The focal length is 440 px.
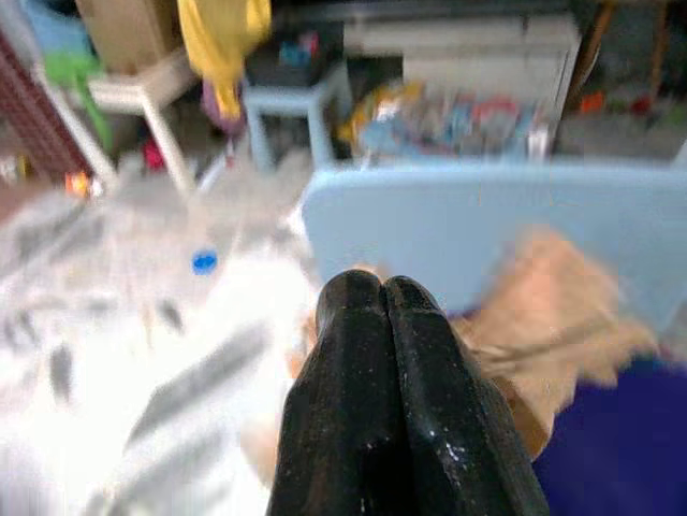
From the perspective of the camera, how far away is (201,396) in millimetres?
926

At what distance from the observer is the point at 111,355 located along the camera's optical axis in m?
1.026

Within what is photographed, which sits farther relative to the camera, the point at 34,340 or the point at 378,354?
the point at 34,340

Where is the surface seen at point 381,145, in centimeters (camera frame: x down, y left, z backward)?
(-23.4, -7.7, -91.7)

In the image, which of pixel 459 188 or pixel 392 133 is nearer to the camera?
pixel 459 188

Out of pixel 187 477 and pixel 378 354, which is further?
pixel 187 477

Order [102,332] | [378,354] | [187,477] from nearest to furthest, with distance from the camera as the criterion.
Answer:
[378,354], [187,477], [102,332]

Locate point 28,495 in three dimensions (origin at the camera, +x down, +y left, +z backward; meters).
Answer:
(0.456, 0.606, -0.840)

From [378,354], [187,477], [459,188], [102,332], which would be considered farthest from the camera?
[102,332]

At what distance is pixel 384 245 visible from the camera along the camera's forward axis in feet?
1.332

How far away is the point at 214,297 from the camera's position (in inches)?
43.66

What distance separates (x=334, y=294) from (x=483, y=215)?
0.314 meters

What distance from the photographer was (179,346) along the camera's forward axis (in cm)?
101.8

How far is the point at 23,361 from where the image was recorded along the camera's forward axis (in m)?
1.046

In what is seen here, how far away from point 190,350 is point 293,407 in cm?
102.6

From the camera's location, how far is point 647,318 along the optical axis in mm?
406

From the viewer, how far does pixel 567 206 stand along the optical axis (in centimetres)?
35.6

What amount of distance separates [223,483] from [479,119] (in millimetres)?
1078

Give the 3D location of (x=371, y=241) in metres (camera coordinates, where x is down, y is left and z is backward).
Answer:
(-0.014, -0.025, -0.406)

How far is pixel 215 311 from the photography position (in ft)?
3.536

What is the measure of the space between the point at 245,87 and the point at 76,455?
1.024 meters

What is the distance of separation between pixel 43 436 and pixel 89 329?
263 millimetres

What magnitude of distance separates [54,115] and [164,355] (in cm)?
92.7
